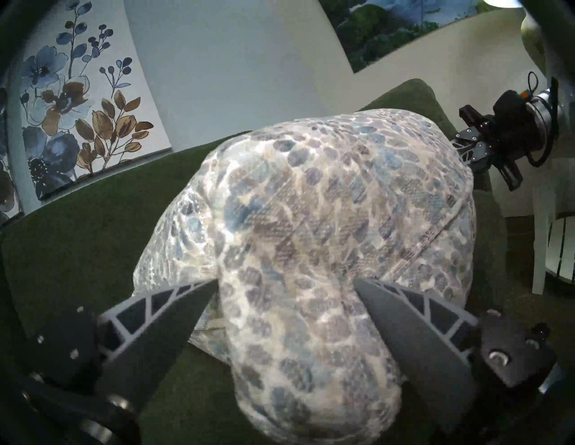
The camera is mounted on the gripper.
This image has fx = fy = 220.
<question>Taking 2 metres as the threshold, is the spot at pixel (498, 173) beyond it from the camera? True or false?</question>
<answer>False</answer>
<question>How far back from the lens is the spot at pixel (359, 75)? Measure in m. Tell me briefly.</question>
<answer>Depth: 1.349 metres.</answer>
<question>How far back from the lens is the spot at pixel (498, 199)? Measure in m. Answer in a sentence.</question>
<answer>That's 1.046 metres.</answer>
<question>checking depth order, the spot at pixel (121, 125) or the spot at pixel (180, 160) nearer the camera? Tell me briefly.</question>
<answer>The spot at pixel (180, 160), it seems.</answer>
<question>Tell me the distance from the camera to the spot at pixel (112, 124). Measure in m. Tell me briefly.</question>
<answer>Roughly 0.808 metres.</answer>
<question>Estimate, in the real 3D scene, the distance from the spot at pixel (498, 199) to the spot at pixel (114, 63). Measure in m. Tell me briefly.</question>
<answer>Looks like 2.100 metres.</answer>
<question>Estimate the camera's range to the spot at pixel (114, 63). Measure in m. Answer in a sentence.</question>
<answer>Its depth is about 0.787 metres.</answer>
